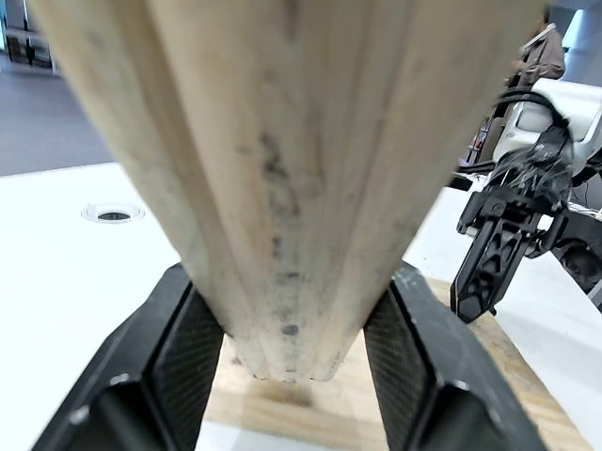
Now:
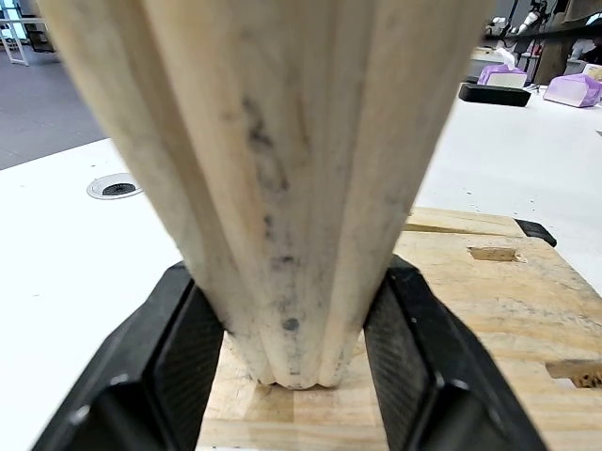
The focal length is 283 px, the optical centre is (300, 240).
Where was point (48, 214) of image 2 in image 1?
[42, 231]
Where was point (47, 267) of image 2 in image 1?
[42, 281]
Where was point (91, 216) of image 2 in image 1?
[86, 238]
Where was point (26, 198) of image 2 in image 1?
[19, 212]
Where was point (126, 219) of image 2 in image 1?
[121, 245]
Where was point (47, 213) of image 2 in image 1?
[41, 230]
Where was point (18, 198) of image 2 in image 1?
[10, 211]
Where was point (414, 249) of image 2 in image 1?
hidden
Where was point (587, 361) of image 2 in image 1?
hidden
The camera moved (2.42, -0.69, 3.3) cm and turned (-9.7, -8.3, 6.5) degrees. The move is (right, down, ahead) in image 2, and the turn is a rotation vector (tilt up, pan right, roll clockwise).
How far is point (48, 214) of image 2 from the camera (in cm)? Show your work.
In image 1: (42, 231)
Lens distortion: small
Without the rotation = (42, 231) rotated by (9.7, 8.3, -6.5) degrees = (105, 211)
Parallax in x = 105 − 48 = 57 px
Pixels from centre = 105 − 300 = -195 px
Depth = (focal length × move right − pixels from centre × move ahead) ÷ parallax = (283 × 2.42 − (-195) × 3.3) ÷ 57 = (684.86 − (-643.5)) ÷ 57 = 1328.36 ÷ 57 = 23.3 cm
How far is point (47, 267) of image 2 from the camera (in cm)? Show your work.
In image 1: (42, 281)
Lens distortion: small
Without the rotation = (42, 281) rotated by (9.7, 8.3, -6.5) degrees = (115, 254)
Parallax in x = 115 − 47 = 68 px
Pixels from centre = 115 − 300 = -185 px
Depth = (focal length × move right − pixels from centre × move ahead) ÷ parallax = (283 × 2.42 − (-185) × 3.3) ÷ 68 = (684.86 − (-610.5)) ÷ 68 = 1295.36 ÷ 68 = 19.0 cm
